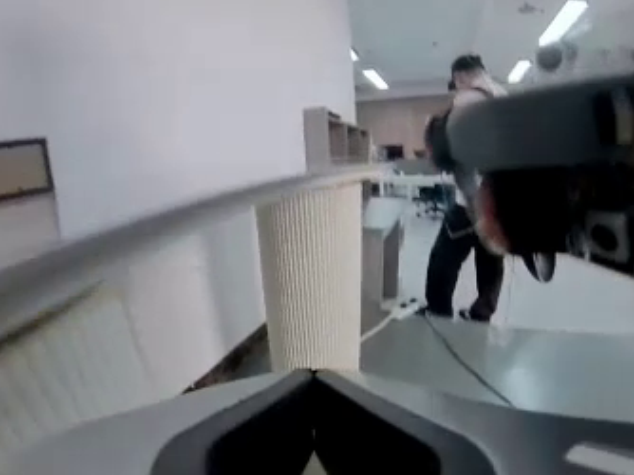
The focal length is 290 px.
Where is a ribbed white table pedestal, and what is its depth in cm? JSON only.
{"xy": [312, 272], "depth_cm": 71.3}
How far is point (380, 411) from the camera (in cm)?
7.3
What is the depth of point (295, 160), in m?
1.516
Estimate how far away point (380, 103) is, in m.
6.310
